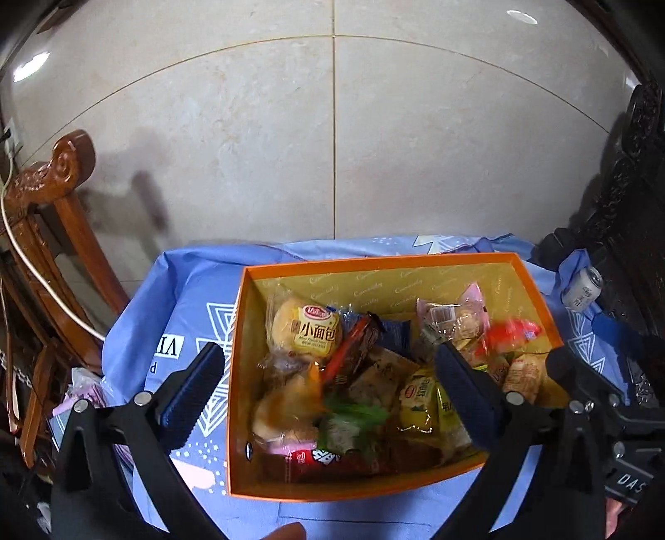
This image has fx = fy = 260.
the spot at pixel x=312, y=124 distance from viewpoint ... 27 centimetres.
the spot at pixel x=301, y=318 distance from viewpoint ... 24 centimetres.
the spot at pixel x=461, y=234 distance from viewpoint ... 41 centimetres.
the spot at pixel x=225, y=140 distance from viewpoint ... 28 centimetres.
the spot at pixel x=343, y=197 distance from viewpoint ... 36 centimetres.
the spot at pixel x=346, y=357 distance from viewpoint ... 24 centimetres.
